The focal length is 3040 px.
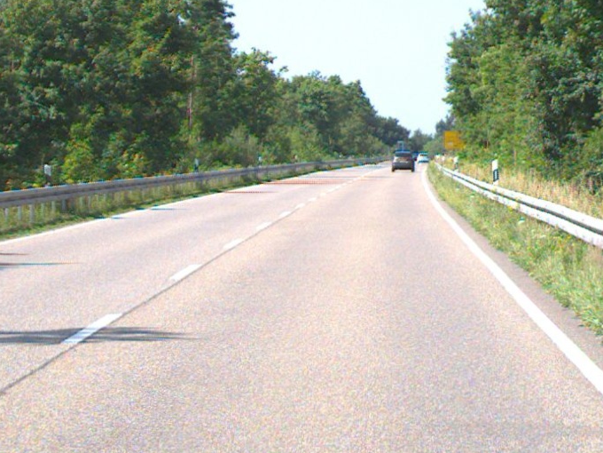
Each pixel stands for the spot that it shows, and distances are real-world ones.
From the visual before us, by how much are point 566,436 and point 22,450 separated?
291cm

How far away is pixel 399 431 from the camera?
16618mm

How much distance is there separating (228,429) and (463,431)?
50.4 inches

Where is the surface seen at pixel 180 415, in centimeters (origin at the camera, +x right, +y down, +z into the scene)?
(-69, 107, 1746)

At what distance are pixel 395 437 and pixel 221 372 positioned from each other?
15.4ft

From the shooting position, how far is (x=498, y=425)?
666 inches

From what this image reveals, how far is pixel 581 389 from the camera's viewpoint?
19437 mm

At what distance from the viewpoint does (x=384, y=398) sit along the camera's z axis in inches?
737

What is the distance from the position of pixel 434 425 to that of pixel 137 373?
426 cm

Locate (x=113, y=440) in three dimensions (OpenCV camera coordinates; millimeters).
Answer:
(-989, 1117, 16078)

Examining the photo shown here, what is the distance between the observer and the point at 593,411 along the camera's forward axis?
17754 mm

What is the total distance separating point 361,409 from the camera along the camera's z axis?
59.0 feet

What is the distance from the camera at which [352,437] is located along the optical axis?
1623cm

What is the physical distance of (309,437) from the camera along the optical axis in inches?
638

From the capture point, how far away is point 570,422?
56.1ft

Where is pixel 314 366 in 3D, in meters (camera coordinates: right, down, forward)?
(0.09, 0.97, 21.44)
